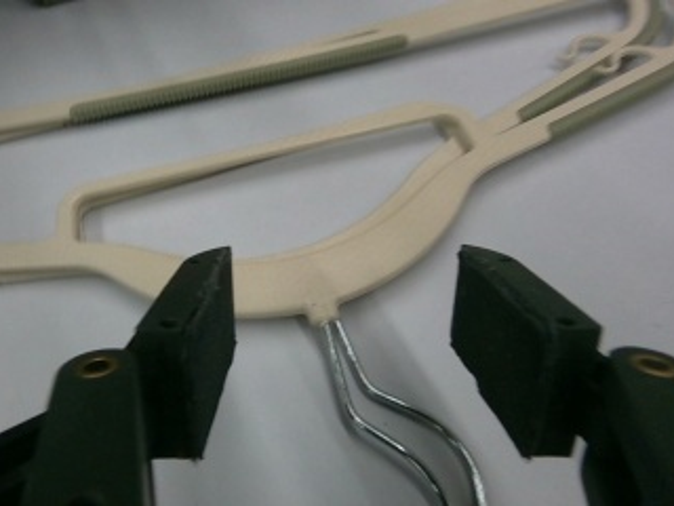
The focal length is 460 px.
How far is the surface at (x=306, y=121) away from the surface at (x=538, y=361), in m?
0.145 metres
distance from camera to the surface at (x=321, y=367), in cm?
13.1 centimetres
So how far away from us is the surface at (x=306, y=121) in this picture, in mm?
190 millimetres
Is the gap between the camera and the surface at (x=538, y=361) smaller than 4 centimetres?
no
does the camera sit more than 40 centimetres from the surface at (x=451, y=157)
no
